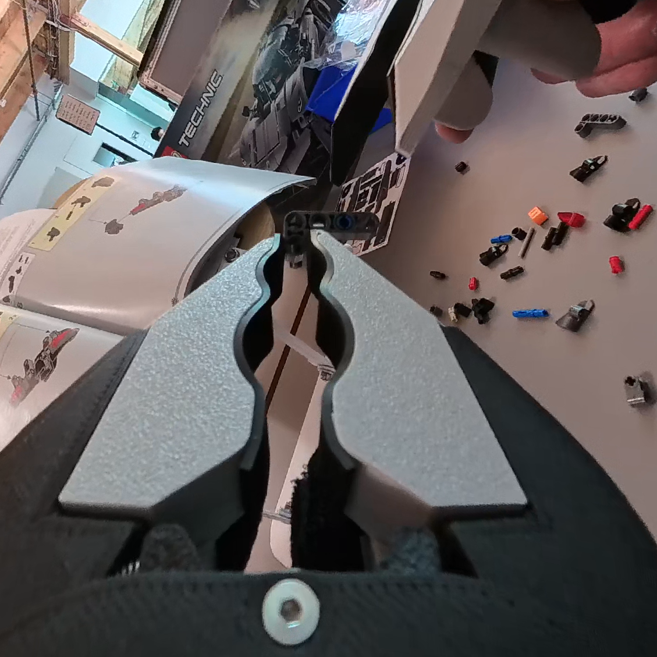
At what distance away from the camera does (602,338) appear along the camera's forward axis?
28.3 cm

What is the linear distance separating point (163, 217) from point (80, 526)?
0.34 metres

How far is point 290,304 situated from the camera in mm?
694

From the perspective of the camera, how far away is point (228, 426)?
7.5cm

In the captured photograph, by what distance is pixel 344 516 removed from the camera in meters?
0.41

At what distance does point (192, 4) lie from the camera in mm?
853

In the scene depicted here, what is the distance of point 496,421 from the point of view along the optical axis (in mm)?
79

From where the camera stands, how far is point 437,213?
0.47 meters

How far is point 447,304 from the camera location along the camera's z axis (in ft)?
1.32

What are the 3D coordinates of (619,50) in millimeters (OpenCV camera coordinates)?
(109, -106, 176)

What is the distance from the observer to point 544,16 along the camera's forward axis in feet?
0.45

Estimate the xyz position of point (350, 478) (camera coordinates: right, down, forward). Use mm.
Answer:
(3, 21, 72)

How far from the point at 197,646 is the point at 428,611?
24 mm

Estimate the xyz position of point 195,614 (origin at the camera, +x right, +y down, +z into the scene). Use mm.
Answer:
(-14, 29, 51)
